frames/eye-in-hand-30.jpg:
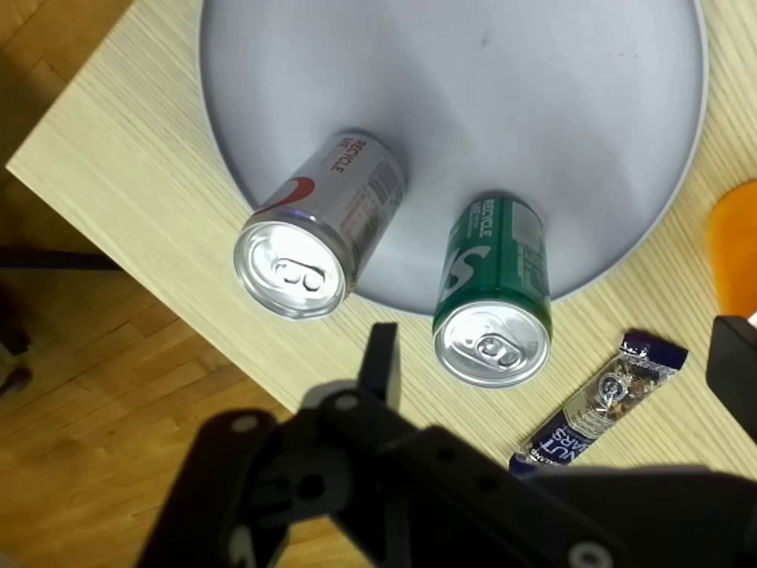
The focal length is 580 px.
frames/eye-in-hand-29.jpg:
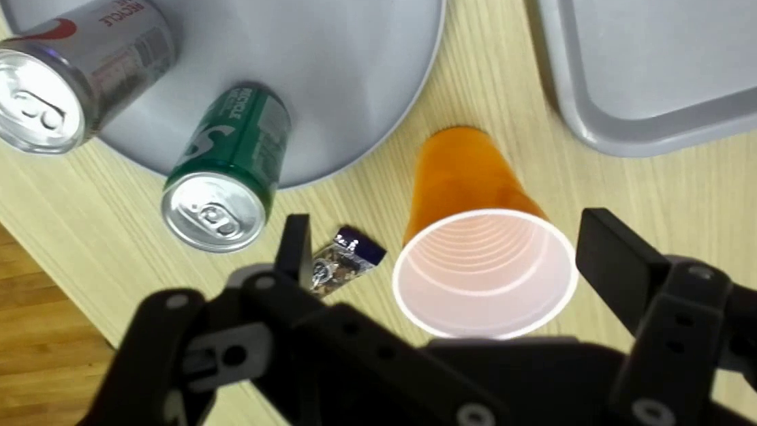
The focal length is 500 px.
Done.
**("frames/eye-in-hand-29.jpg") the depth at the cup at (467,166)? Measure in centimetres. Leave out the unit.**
28.9

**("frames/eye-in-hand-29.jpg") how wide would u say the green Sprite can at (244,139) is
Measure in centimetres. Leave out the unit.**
5.3

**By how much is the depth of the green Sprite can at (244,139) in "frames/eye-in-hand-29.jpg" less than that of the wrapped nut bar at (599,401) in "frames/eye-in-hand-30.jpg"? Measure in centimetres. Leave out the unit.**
12.4

